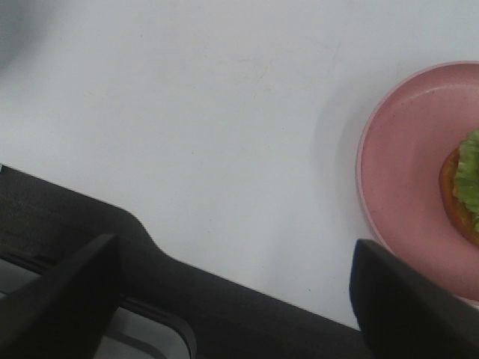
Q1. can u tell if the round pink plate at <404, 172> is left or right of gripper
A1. right

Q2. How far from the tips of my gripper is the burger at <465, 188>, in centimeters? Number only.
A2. 23.7

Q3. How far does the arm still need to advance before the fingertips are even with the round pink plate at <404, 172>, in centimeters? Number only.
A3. 19.3

